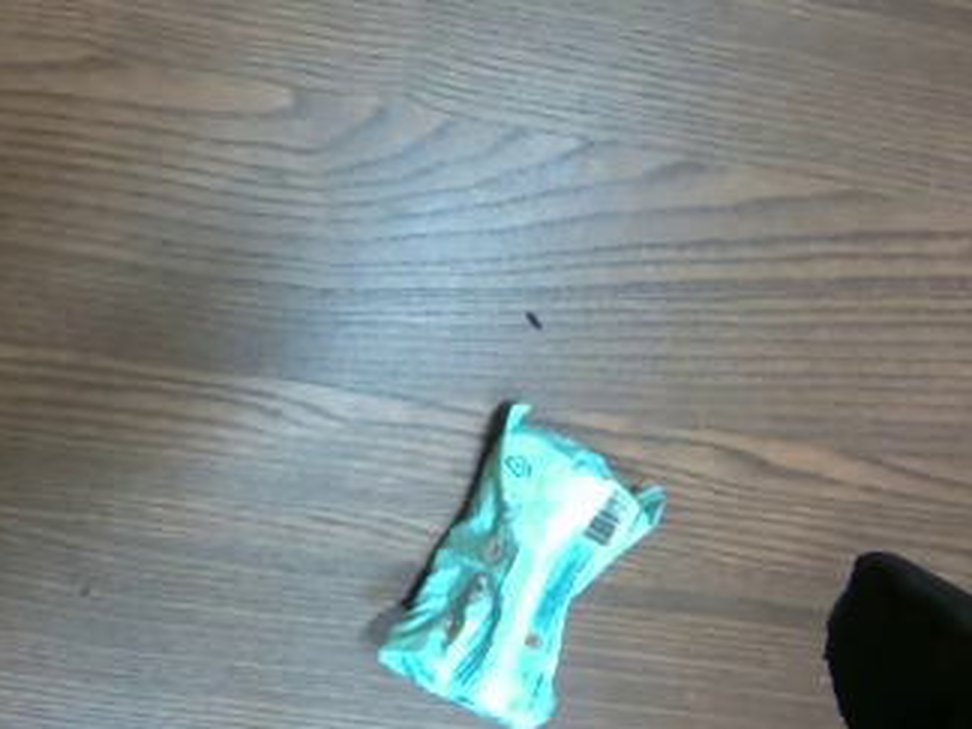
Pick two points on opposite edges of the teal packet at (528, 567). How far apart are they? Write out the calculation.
True span ≈ 11.1 cm
Edges: (455, 701), (590, 454)
Span in the image = √((590 - 455)² + (701 - 454)²) = 281 px
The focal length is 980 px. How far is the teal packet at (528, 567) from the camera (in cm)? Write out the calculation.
Distance from the camera = focal length · true span / span in the image = 980 · 11.1 / 281 = 38.7 cm
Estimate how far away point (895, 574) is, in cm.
8.7
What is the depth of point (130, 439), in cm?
40.2
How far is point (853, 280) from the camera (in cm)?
44.5
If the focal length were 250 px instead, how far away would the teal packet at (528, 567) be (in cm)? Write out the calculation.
Distance from the camera = focal length · true span / span in the image = 250 · 11.1 / 281 = 9.9 cm
